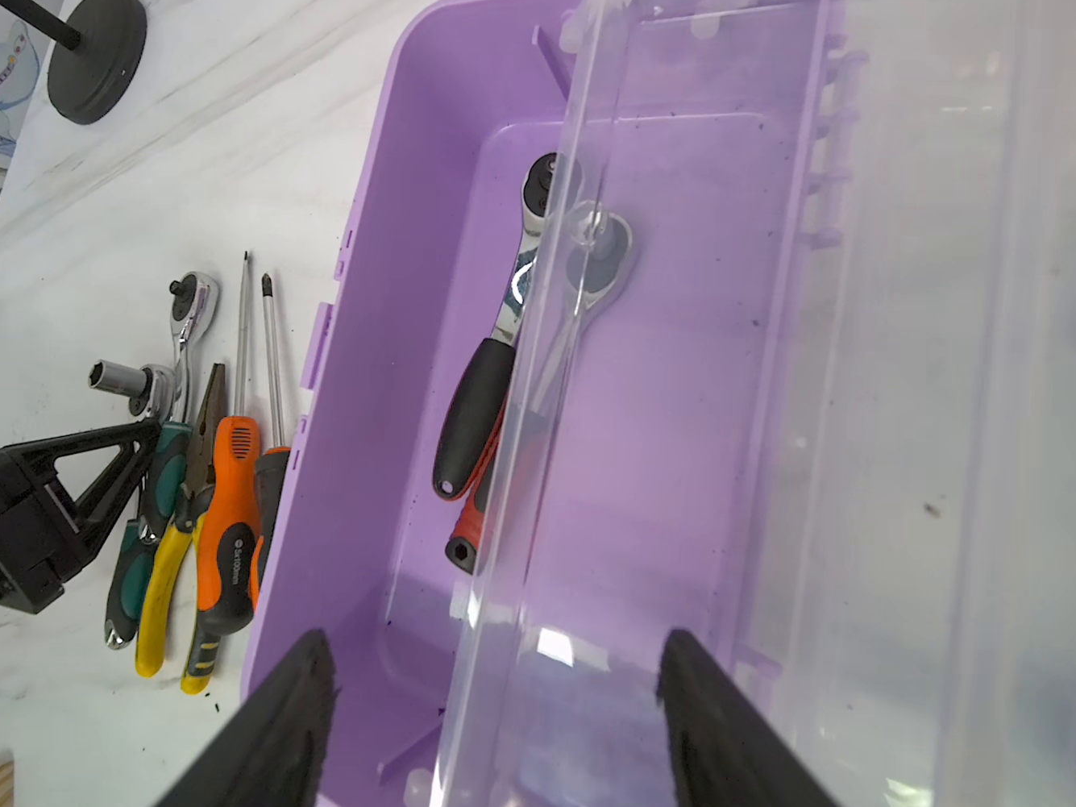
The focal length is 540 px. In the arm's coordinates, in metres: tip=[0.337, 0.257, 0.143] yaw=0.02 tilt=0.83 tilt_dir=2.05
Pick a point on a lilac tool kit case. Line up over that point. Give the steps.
Lilac tool kit case: pixel (897, 442)
Spot straight below the gripper: (634, 580)
Error right in the picture ≈ 0.090 m
Error up in the picture ≈ 0.044 m
Picture right, in the arm's axes = (cos(yaw), sin(yaw)) = (cos(0.02), sin(0.02)) = (1.000, 0.020)
Picture up, in the arm's axes = (-sin(yaw), cos(yaw)) = (-0.020, 1.000)
Move = error right * picture right + error up * picture up = 0.090 * (1.000, 0.020) + 0.044 * (-0.020, 1.000) = (0.089, 0.046) m
Target = tip + move = (0.337, 0.257) + (0.089, 0.046) = (0.426, 0.303) m
Length of the move = sqrt(0.089^2 + 0.046^2) = 0.100 m
Already lined up (within 0.02 m)? 0.100 >= 0.02, so no
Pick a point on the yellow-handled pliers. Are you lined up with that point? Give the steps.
Yellow-handled pliers: pixel (183, 530)
Spot straight below the gripper: (634, 580)
Error right in the picture ≈ -0.249 m
Error up in the picture ≈ 0.016 m
Picture right, in the arm's axes = (cos(yaw), sin(yaw)) = (cos(0.02), sin(0.02)) = (1.000, 0.020)
Picture up, in the arm's axes = (-sin(yaw), cos(yaw)) = (-0.020, 1.000)
Move = error right * picture right + error up * picture up = -0.249 * (1.000, 0.020) + 0.016 * (-0.020, 1.000) = (-0.249, 0.011) m
Target = tip + move = (0.337, 0.257) + (-0.249, 0.011) = (0.088, 0.268) m
Length of the move = sqrt((-0.249)^2 + 0.011^2) = 0.249 m
Lined up (within 0.02 m)? 0.249 >= 0.02, so no
